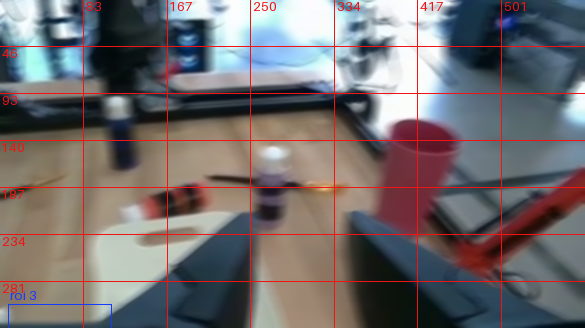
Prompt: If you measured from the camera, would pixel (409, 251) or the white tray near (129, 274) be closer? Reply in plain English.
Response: Pixel (409, 251).

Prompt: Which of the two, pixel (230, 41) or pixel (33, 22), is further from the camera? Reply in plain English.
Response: Pixel (230, 41) is the more distant one.

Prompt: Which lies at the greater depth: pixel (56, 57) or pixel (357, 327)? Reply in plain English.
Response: Pixel (56, 57) is the farther one.

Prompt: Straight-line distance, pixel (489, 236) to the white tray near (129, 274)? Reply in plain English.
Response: Around 1.1 ft.

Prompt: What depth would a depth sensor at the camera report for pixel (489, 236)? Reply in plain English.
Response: Around 1.3 ft.

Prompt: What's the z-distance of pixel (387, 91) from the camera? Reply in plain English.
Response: It's roughly 9.8 ft from the lens.

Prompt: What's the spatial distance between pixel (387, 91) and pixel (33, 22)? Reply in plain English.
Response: About 7.5 ft apart.

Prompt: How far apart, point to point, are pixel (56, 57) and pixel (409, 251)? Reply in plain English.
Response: Close to 9.9 ft.

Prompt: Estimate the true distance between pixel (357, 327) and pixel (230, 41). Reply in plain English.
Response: About 10.9 ft apart.

